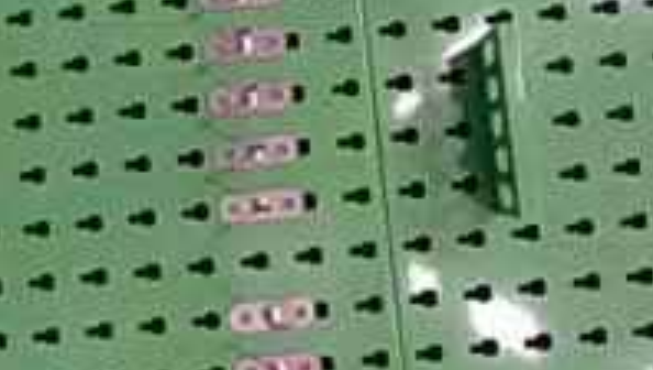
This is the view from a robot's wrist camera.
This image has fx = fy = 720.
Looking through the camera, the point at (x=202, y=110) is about 656 millimetres away.
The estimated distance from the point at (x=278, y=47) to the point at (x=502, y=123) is 212 millimetres.
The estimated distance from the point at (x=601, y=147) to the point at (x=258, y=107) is 319 millimetres.
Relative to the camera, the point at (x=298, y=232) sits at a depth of 664 millimetres.
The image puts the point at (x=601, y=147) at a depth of 687 millimetres.
